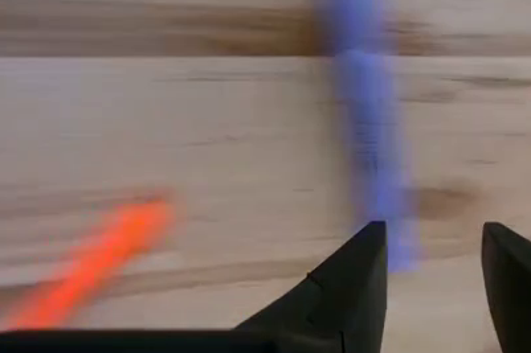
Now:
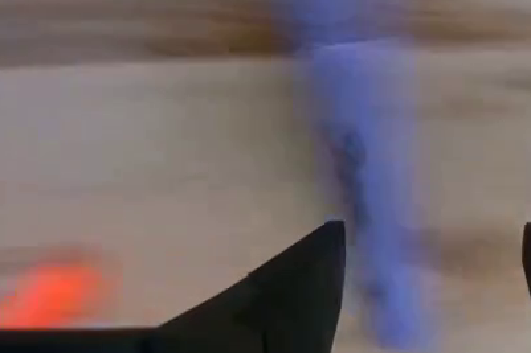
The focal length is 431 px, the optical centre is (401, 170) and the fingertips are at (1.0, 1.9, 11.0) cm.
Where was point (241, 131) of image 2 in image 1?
[276, 105]
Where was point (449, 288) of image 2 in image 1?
[424, 226]
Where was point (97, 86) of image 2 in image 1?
[174, 71]
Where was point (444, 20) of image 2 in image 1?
[412, 38]
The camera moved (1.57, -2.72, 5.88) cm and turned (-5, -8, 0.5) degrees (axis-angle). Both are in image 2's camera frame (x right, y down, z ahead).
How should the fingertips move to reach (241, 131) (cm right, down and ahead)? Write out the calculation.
Match in image 1: (276, 105)
Lens distortion: small
Corrected for the turn = (276, 105) rotated by (5, 8, -0.5) degrees = (337, 69)
Shift in x = 337 - 241 = 96 px
Pixels from centre = 337 - 401 = -64 px
Depth = (focal length · move right - pixels from centre · move ahead) / shift = (431 · 1.57 - (-64) · 5.88) / 96 = (676.67 - (-376.32)) / 96 = 1052.99 / 96 = 11.0 cm
Right of the camera = (x - centre x) · depth / focal length = (241 - 401) · 11.0 / 431 = -4.1 cm
Down from the camera = (y - centre y) · depth / focal length = (131 - 170) · 11.0 / 431 = -1.0 cm
Offset = (right, down, depth) - fingertips = (-4.1, -1.0, 11.0) - (1.0, 1.9, 11.0) = (-5.1, -2.9, 0.0) cm
Between the fingers? no
